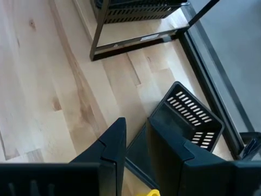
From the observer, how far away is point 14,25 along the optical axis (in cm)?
28.2

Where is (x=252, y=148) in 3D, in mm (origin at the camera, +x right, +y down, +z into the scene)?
(236, 98, 350)

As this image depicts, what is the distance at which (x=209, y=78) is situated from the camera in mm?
375

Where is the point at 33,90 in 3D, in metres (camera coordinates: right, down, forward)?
(-0.149, -0.011, 0.266)

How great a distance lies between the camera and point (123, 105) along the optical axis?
0.31 metres

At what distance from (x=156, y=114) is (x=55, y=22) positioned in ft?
0.81

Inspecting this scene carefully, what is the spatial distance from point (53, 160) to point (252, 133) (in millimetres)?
381

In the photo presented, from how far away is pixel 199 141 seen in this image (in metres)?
0.32

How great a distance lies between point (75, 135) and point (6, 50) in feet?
0.56

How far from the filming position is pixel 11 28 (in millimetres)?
279

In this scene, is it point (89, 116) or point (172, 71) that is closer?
point (89, 116)

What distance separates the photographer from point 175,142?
0.07 meters

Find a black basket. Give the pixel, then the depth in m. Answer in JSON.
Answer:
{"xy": [189, 118], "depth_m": 0.332}

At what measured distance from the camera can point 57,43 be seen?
11.80 inches

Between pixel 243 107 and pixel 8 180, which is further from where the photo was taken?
pixel 243 107

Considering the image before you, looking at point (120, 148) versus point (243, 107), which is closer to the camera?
point (120, 148)

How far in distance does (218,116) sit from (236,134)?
48mm

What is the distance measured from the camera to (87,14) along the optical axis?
0.934ft
